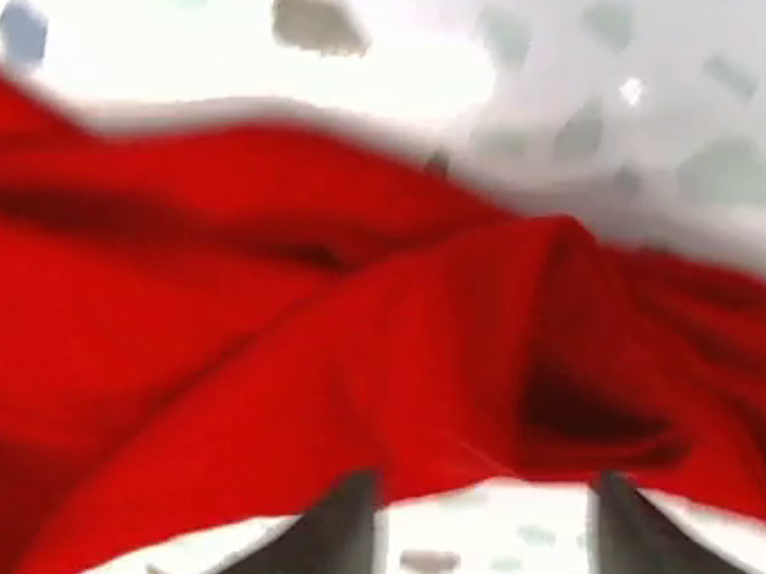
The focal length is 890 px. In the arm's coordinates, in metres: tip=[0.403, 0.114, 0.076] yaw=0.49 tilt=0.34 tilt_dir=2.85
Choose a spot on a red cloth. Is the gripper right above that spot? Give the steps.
Red cloth: at (50, 349)
Spot straight below the gripper: (532, 364)
Gap right in the picture ≈ -0.128 m
Gap up in the picture ≈ -0.023 m
Picture right, in the arm's axes = (cos(yaw), sin(yaw)) = (cos(0.49), sin(0.49)) = (0.882, 0.471)
Picture up, in the arm's axes = (-sin(yaw), cos(yaw)) = (-0.471, 0.882)
Move = gap right * picture right + gap up * picture up = -0.128 * (0.882, 0.471) + (-0.023) * (-0.471, 0.882) = (-0.102, -0.081) m
Target = tip + move = (0.403, 0.114) + (-0.102, -0.081) = (0.301, 0.033) m
Distance to move = sqrt((-0.102)^2 + (-0.081)^2) = 0.130 m
Lined up (within 0.02 m)? 0.130 >= 0.02, so no
